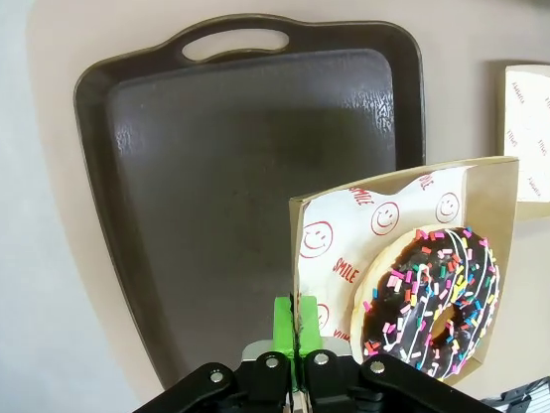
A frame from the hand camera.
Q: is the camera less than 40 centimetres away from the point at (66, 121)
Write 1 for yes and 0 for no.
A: 1
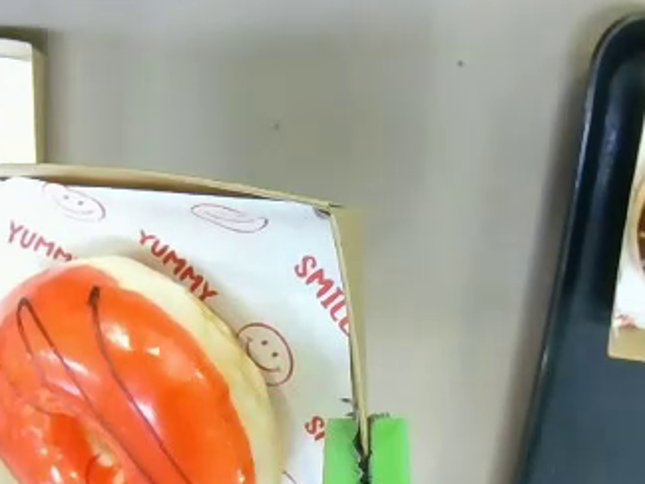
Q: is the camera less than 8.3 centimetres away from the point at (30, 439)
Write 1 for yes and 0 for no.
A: 0
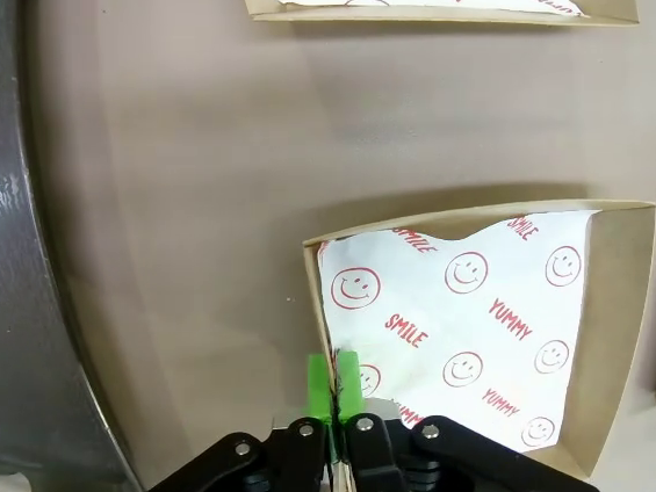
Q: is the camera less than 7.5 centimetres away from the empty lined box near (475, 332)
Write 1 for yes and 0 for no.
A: 0
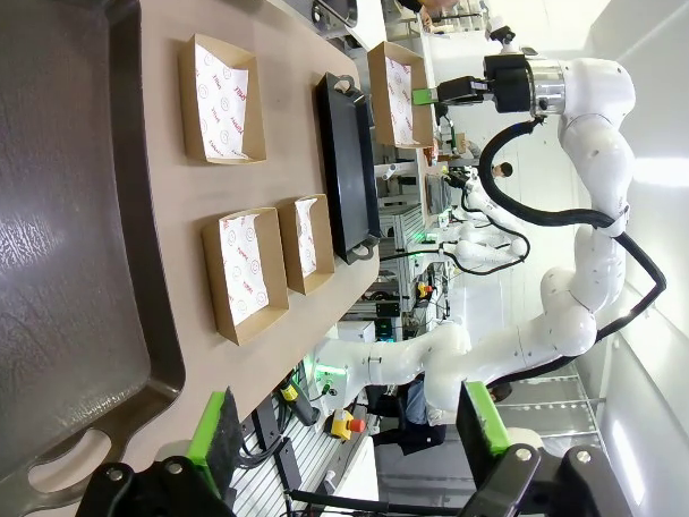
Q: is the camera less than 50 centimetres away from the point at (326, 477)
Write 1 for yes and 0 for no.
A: 0
